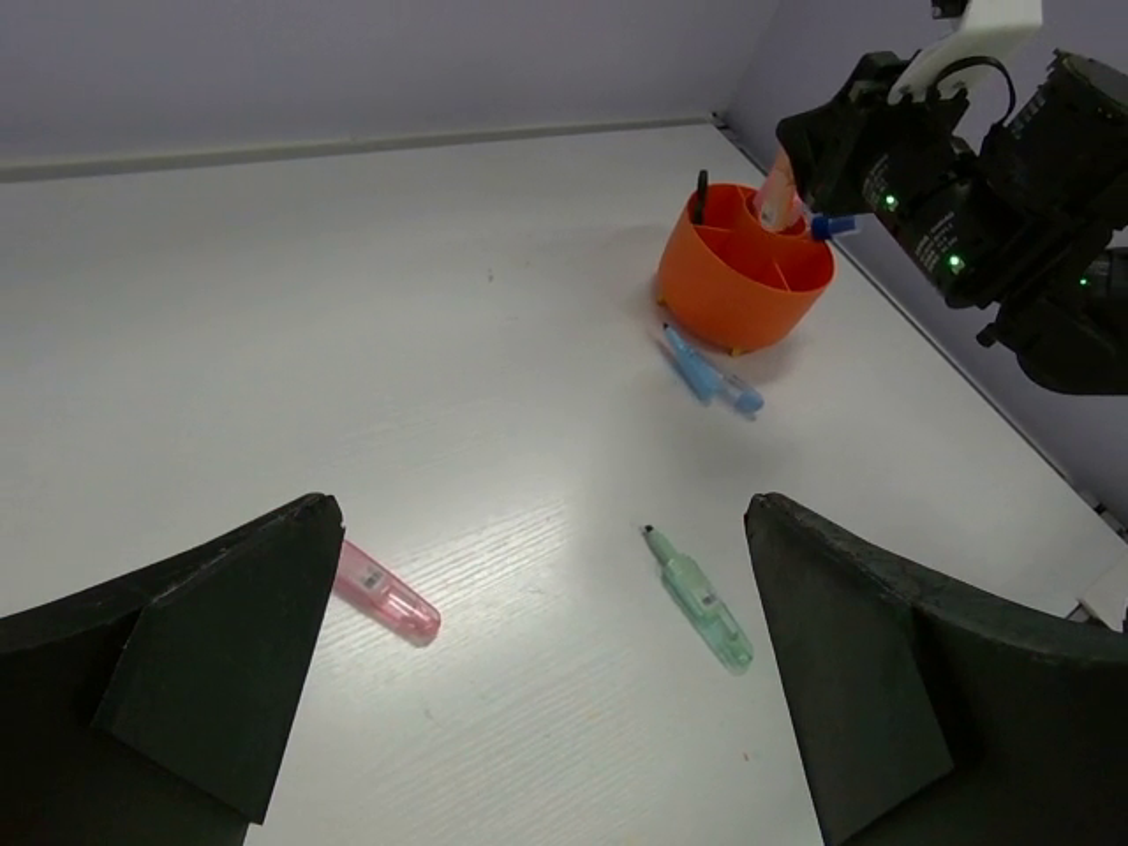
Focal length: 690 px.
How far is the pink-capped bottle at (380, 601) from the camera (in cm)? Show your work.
Real span ≈ 2.6 cm
Edge pixels: (370, 615), (397, 578)
Span in the image = √((397 - 370)² + (615 - 578)²) = 46 px
Depth = focal length · real span / span in the image = 690 · 2.6 / 46 = 39.0 cm
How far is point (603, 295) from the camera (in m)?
0.645
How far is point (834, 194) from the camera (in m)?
0.434
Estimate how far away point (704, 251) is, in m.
0.580
